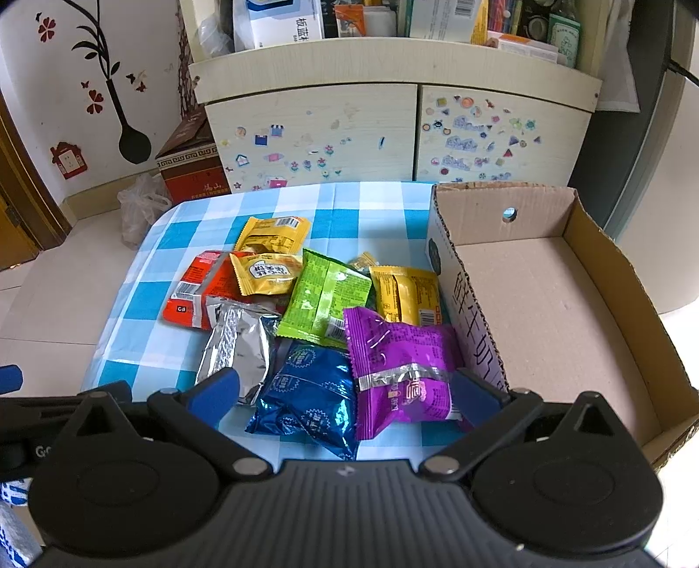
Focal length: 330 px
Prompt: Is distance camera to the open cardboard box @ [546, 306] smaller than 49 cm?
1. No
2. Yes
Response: 2

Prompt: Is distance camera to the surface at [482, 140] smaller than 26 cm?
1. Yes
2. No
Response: 2

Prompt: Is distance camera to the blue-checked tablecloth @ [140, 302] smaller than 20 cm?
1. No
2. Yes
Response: 1

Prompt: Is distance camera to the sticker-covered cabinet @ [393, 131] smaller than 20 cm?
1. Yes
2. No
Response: 2

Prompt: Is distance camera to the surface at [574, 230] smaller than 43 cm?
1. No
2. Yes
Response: 2

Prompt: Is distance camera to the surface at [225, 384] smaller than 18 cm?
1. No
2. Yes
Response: 2

